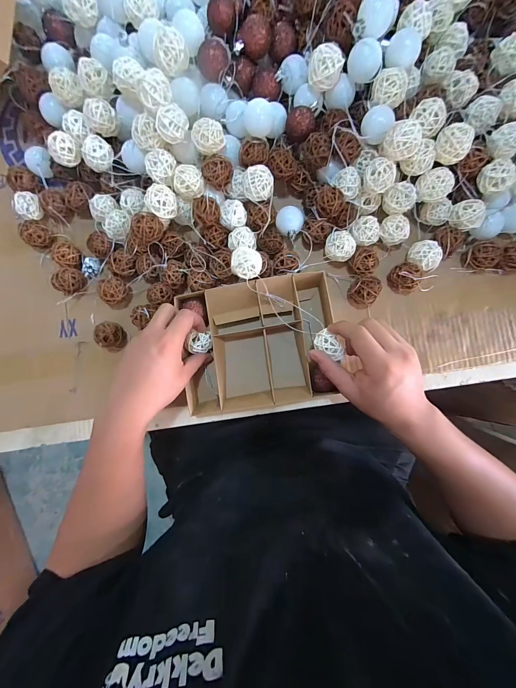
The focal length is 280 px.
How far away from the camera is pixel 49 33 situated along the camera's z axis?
385 millimetres

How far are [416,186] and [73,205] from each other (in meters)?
0.475

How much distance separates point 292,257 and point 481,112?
0.938ft

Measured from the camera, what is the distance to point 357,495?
13.69 inches

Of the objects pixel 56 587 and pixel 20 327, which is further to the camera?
pixel 20 327

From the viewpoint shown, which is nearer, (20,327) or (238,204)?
(238,204)

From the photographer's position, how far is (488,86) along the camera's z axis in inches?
13.92

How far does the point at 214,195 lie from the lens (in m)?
0.394

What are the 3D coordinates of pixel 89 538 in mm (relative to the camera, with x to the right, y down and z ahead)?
(-188, 217, 314)

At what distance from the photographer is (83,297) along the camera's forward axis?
422mm

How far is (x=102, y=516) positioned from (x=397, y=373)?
0.353 m

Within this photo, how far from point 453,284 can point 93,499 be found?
1.744 ft

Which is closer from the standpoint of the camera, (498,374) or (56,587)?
(56,587)

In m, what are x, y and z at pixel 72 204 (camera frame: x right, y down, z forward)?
(-0.266, -0.200, 0.404)

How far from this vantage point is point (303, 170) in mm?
385

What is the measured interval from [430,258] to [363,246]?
0.089m

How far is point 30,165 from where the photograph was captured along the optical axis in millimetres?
405

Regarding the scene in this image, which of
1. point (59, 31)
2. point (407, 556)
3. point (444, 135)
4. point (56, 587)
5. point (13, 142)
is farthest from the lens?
point (13, 142)

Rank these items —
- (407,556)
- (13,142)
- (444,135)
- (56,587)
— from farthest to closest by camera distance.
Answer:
(13,142)
(444,135)
(56,587)
(407,556)

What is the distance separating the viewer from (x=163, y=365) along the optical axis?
314 millimetres

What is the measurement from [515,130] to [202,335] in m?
0.452

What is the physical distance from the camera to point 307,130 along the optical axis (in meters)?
0.366

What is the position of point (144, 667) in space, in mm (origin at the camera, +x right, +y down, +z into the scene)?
(-77, 218, 190)
